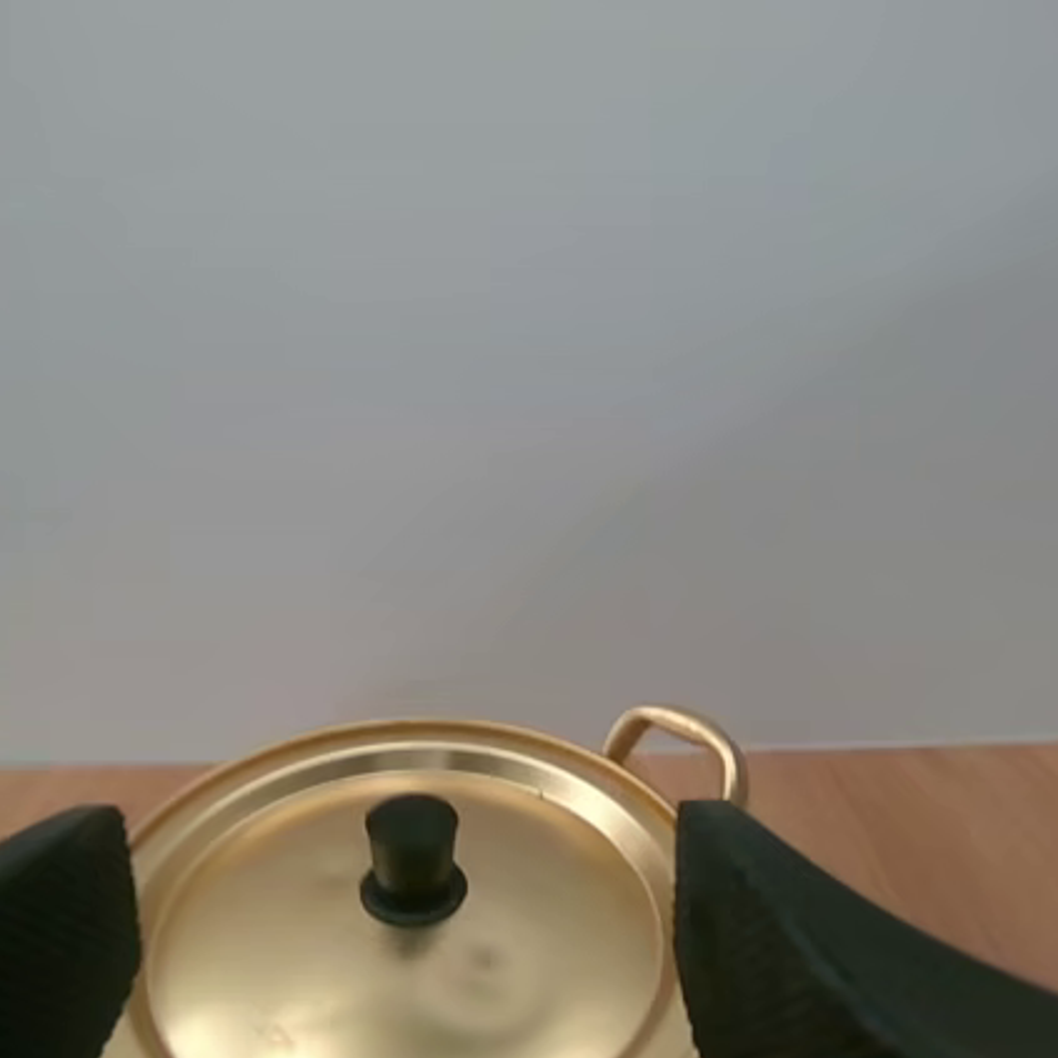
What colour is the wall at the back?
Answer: Light grey
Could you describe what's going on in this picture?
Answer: A shiny gold pot with a lid sits on a brown wood-look surface in front of a plain pale wall. Two dark gripper fingers reach in from the bottom corners, on either side of the lid.
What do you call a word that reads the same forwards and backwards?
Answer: A word that reads the same in both directions is called a palindrome.
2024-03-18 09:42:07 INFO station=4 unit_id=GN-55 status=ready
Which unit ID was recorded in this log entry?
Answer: The unit ID recorded is GN-55.
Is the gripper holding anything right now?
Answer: It doesn't appear to be holding anything, as its fingers are spread wide apart with the lid's knob untouched between them.
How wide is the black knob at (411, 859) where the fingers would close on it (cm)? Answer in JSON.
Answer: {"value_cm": 2.0}
